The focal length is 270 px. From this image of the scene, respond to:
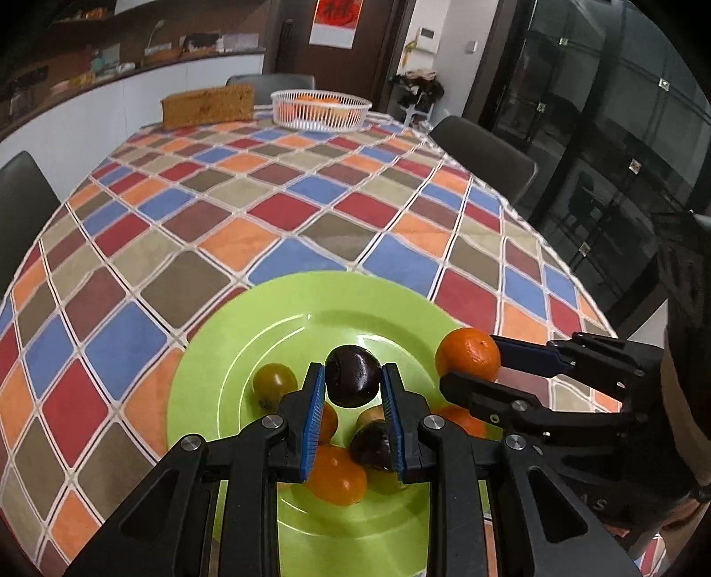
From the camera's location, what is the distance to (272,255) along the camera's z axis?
0.25m

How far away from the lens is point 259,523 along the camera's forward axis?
1.58 inches

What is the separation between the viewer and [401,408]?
0.278 feet

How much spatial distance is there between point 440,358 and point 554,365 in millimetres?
70

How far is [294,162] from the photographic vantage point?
1.315 feet

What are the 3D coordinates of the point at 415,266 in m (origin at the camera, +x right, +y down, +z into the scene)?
(0.066, -0.037, 0.278)

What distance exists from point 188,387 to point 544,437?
18.3 cm

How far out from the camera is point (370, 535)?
0.360 feet

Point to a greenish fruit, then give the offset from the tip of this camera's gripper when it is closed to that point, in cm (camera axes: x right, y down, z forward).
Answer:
(274, 383), offset (-4.3, 1.0, 1.2)

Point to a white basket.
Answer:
(321,109)

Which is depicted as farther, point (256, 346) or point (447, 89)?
point (447, 89)

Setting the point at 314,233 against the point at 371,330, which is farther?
the point at 314,233

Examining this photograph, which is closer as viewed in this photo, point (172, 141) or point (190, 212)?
point (190, 212)

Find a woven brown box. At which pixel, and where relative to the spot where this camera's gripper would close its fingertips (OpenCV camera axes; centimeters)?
(207, 105), offset (-37.0, -53.4, 35.7)

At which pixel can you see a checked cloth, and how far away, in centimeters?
(289,209), 30.5 centimeters

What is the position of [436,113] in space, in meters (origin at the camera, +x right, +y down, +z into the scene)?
(0.618, -1.394, 1.608)

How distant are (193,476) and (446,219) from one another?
0.39m

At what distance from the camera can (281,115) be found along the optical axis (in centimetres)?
54.5

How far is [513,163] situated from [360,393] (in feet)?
2.02

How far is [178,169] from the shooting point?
34.6 cm

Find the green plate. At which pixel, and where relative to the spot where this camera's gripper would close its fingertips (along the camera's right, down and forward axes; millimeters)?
(285, 311), offset (-49, -28, 63)

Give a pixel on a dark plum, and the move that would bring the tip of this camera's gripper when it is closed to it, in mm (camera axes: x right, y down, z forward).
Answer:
[353,375], offset (1, -5, -22)

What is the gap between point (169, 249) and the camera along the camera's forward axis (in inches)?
9.09
